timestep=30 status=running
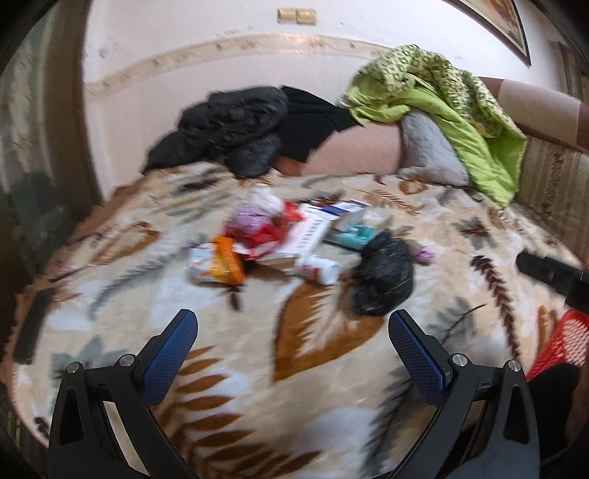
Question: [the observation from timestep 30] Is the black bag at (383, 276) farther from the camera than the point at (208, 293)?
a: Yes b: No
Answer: b

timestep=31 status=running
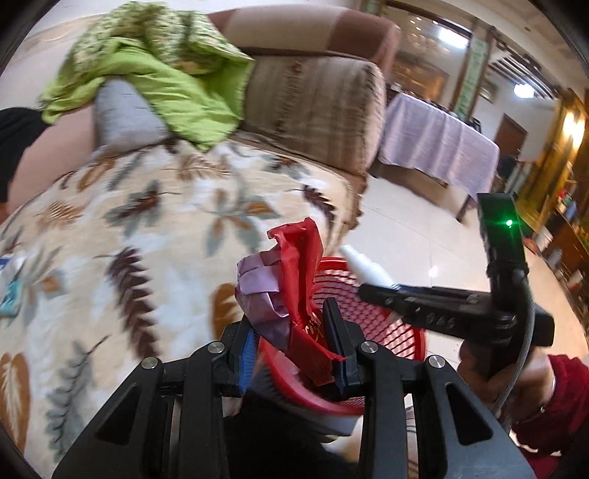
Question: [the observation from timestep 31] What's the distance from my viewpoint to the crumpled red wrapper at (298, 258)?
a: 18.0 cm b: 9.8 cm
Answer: b

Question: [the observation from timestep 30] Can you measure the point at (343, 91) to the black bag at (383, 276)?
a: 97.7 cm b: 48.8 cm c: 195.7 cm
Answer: a

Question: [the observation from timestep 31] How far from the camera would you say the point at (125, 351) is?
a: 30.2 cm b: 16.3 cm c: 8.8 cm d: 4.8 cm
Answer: b

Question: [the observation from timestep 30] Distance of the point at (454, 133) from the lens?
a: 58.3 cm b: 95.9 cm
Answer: a

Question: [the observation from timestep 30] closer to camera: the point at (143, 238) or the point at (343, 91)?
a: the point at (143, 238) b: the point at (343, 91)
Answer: a

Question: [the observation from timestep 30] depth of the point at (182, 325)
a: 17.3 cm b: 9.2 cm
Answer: b

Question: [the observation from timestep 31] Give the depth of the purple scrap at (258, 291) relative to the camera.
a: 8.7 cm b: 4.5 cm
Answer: a

